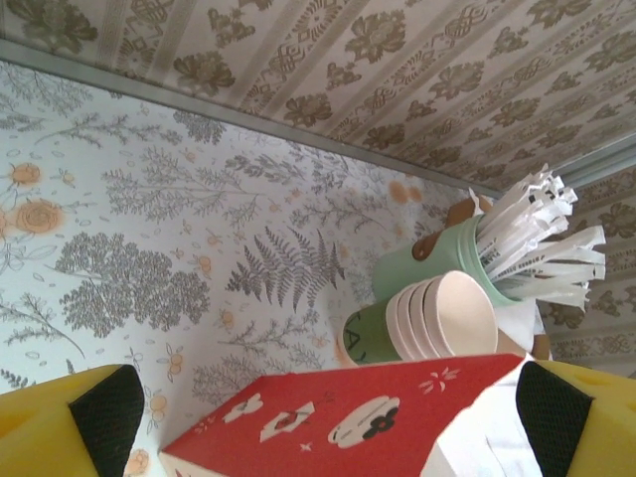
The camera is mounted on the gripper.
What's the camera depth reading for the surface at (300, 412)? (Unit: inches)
9.8 inches.

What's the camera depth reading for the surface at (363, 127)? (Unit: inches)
22.4 inches.

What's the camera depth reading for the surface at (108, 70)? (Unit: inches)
16.3 inches.

